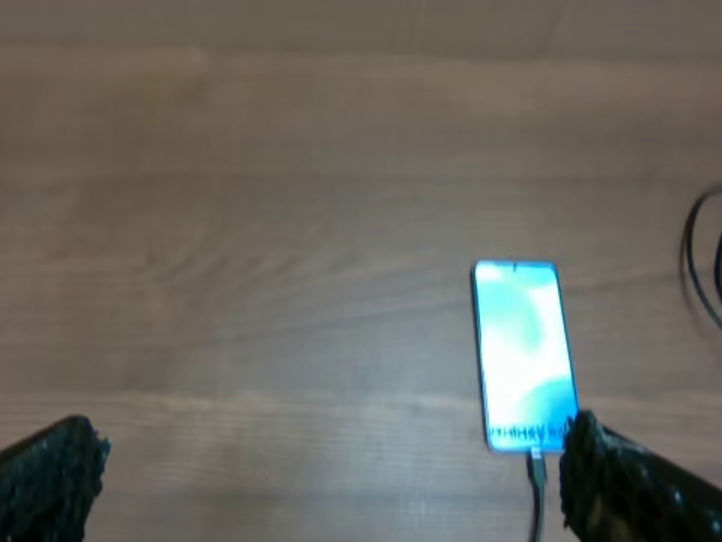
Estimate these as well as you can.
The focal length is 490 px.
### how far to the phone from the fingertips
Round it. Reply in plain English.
Estimated at 34 cm.

